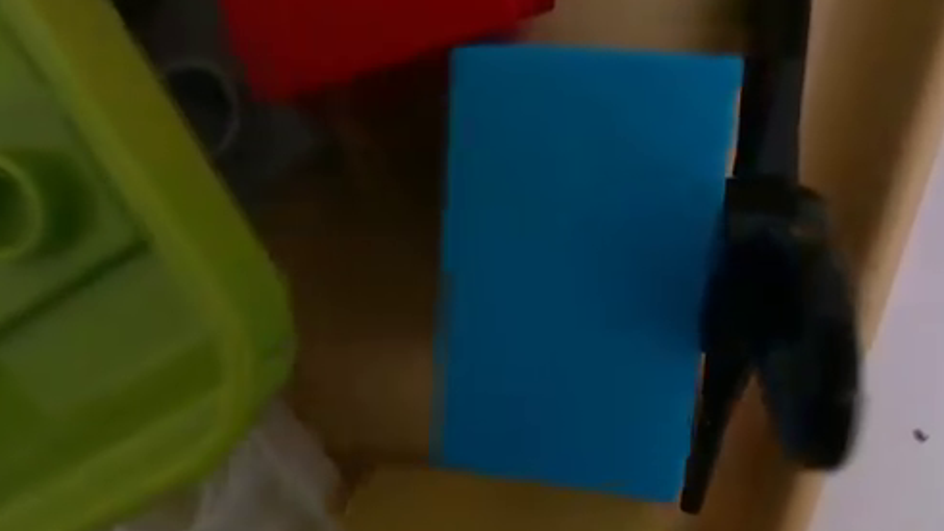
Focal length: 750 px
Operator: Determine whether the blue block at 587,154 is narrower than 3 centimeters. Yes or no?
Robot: Yes
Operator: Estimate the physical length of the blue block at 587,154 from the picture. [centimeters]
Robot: Estimated 3.1 centimeters.
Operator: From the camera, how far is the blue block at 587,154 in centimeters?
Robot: Estimated at 5.1 centimeters.
